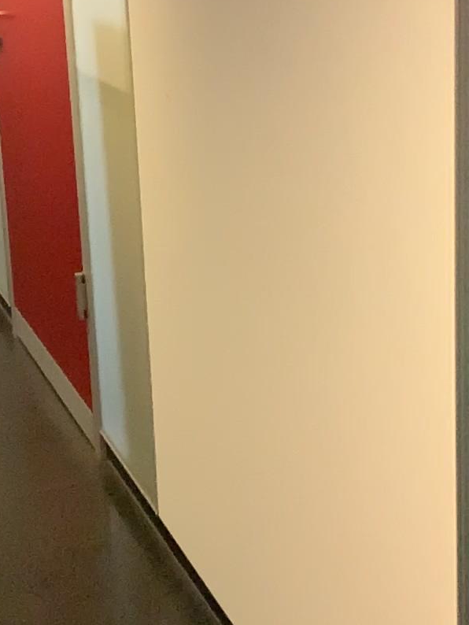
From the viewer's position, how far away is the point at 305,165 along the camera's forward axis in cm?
179

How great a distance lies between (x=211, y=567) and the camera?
2.56m

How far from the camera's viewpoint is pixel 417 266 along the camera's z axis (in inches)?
60.2

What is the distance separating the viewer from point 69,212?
10.4 ft

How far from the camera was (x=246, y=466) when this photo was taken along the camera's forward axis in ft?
7.38

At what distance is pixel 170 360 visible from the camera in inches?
103

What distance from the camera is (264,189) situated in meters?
1.95

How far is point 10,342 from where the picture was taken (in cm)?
408
